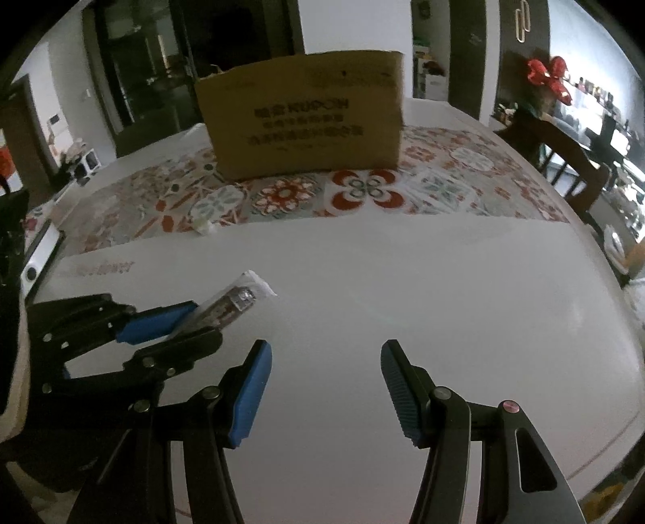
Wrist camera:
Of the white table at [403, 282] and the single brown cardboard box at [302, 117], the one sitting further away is the single brown cardboard box.
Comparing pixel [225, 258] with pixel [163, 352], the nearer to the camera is pixel [163, 352].
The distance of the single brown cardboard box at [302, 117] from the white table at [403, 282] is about 20.5 cm.
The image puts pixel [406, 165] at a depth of 29.2 cm.
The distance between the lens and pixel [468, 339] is 14.7 cm.
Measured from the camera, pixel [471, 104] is 198.1 cm away.
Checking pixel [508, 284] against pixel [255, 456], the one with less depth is pixel [255, 456].
